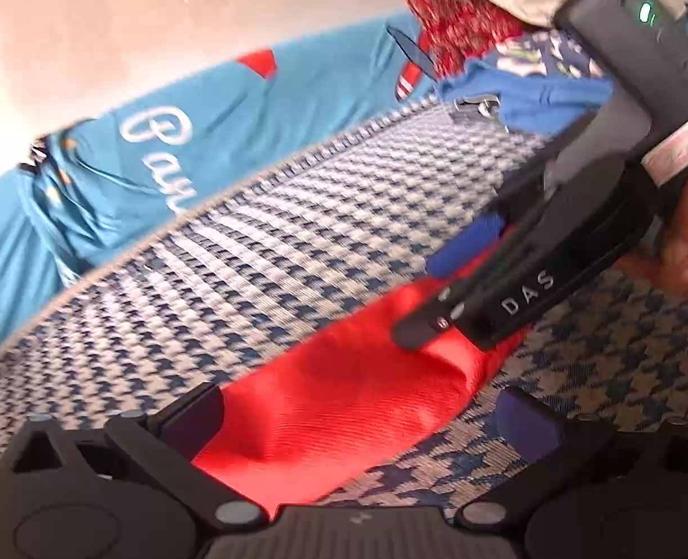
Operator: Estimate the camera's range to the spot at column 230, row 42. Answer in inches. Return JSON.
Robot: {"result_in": 21.6}
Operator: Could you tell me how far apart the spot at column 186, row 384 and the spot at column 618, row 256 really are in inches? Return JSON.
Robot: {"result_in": 10.0}
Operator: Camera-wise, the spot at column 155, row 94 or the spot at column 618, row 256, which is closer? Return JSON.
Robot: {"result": "spot at column 618, row 256"}
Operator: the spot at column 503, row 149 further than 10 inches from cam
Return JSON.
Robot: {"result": true}
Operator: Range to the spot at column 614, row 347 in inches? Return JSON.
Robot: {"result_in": 7.5}
